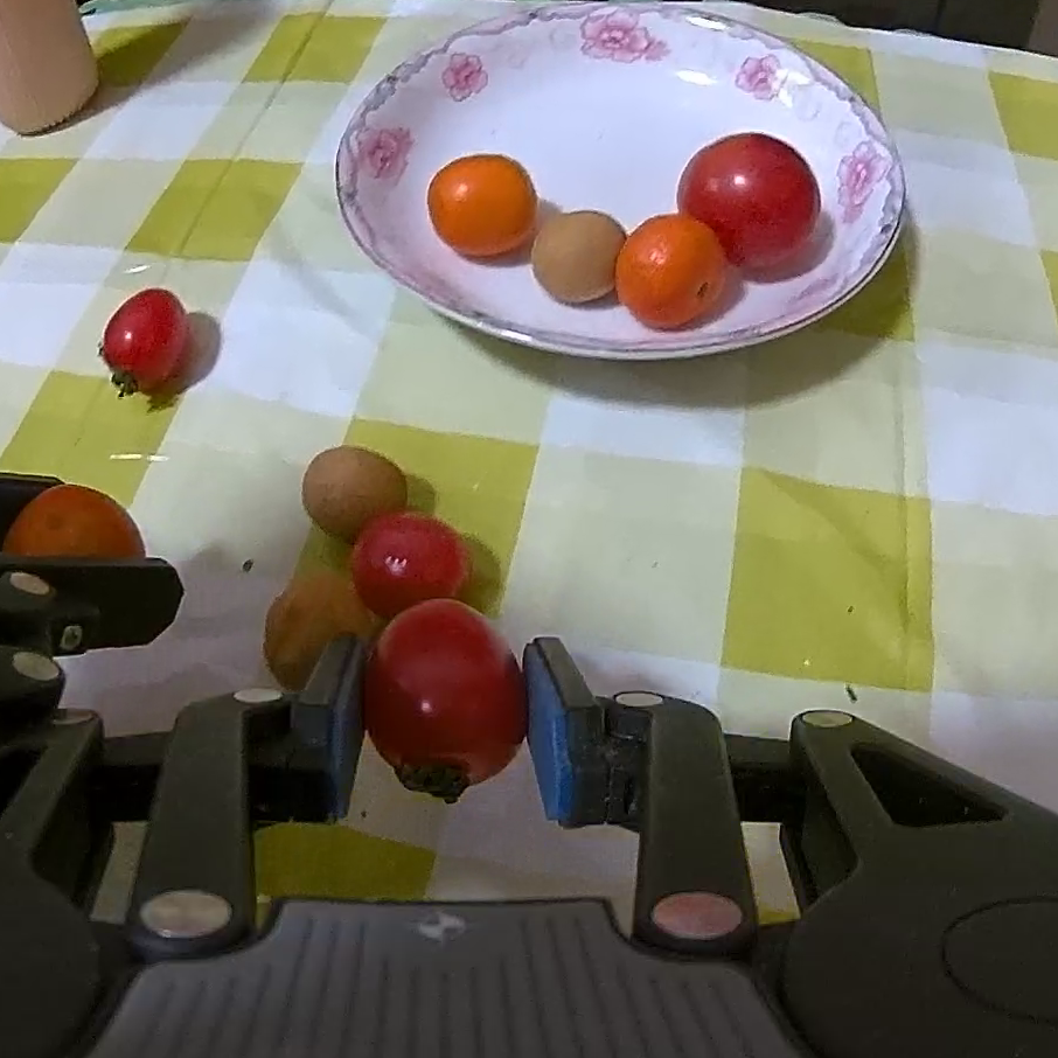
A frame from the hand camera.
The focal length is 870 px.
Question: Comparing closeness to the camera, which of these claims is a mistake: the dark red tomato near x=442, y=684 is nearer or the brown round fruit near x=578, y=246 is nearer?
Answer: the brown round fruit is nearer

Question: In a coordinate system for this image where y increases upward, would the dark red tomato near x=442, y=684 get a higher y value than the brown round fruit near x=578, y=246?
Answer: no

